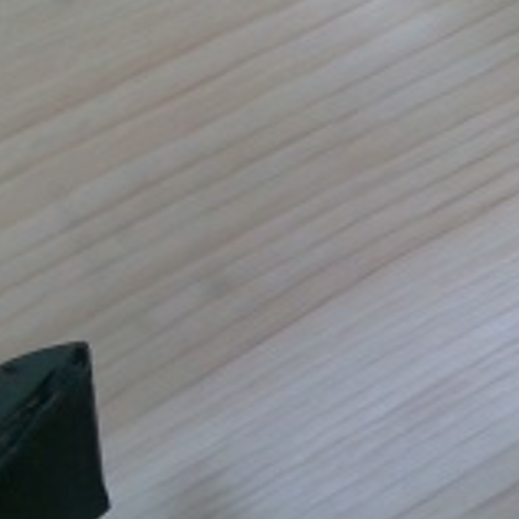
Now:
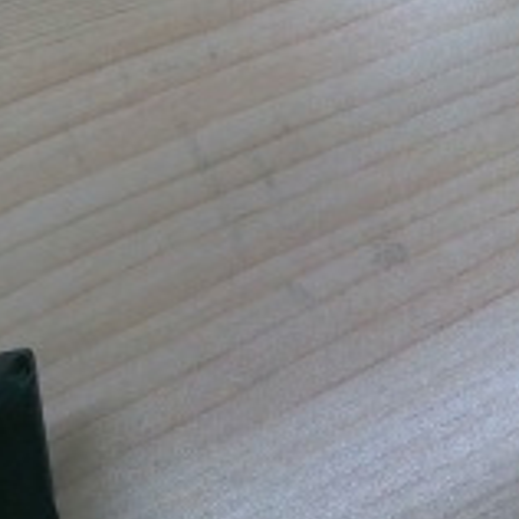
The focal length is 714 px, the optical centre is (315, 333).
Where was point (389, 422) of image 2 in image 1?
[211, 423]
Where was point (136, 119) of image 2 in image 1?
[20, 188]
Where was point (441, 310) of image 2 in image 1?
[256, 331]
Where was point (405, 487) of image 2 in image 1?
[221, 473]
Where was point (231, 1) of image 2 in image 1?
[98, 75]
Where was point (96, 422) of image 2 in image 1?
out of view
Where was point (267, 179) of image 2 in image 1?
[124, 231]
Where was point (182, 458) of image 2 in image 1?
hidden
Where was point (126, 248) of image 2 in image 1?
[13, 297]
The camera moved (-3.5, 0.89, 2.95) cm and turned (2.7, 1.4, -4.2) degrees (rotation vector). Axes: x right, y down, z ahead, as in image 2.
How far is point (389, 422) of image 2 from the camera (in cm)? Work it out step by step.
In image 1: (211, 423)
Lens distortion: small
Without the rotation = (211, 423) rotated by (-2.7, -1.4, 4.2) degrees = (185, 449)
Disparity in x = 185 − 389 = -204 px
Pixels from centre = 185 − 315 = -130 px
Depth = (focal length × move right − pixels from centre × move ahead) / disparity = (714 × (-3.5) − (-130) × 2.95) / (-204) = (-2499 − (-383.5)) / (-204) = -2115.5 / (-204) = 10.4 cm
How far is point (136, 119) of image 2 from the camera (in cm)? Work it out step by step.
In image 1: (20, 188)
Lens distortion: small
Without the rotation = (20, 188) rotated by (-2.7, -1.4, 4.2) degrees = (12, 200)
Disparity in x = 12 − 136 = -124 px
Pixels from centre = 12 − 315 = -303 px
Depth = (focal length × move right − pixels from centre × move ahead) / disparity = (714 × (-3.5) − (-303) × 2.95) / (-124) = (-2499 − (-893.85)) / (-124) = -1605.15 / (-124) = 12.9 cm
